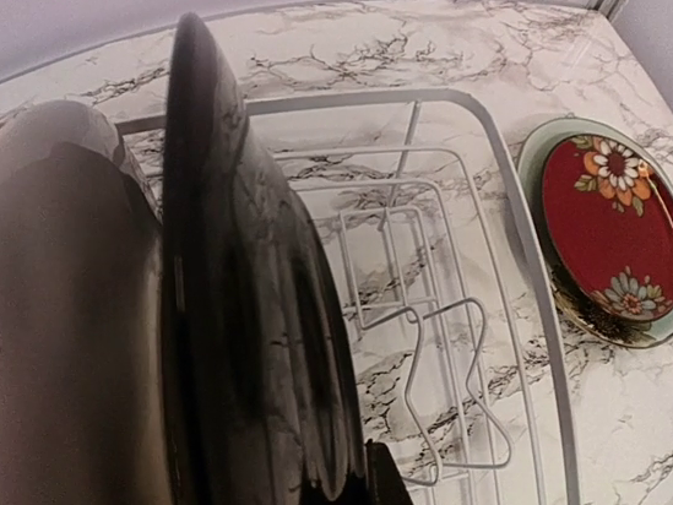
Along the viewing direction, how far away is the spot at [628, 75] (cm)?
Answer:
38.8 centimetres
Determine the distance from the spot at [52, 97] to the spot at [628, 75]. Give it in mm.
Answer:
621 millimetres
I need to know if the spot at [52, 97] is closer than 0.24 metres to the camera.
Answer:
nope
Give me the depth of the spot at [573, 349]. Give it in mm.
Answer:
266 millimetres
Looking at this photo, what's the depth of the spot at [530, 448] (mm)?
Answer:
240 millimetres
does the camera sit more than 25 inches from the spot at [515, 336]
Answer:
nope
